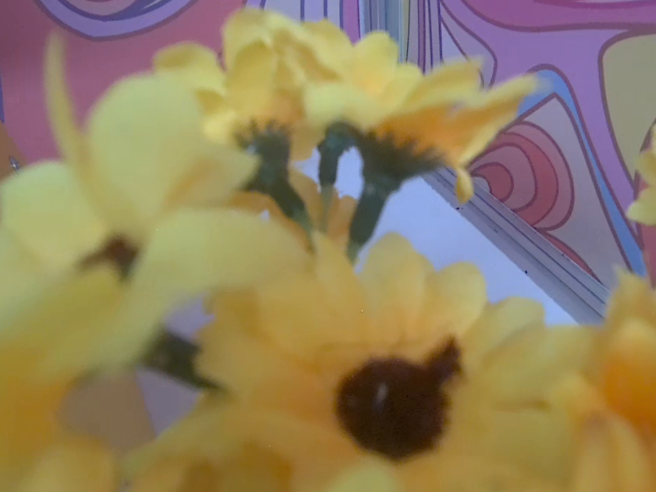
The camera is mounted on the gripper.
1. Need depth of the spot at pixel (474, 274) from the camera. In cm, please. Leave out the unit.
9.0
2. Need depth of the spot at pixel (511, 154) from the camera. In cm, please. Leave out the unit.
45.4
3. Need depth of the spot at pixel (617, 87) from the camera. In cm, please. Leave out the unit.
32.1
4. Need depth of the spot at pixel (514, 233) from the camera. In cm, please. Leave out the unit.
43.7
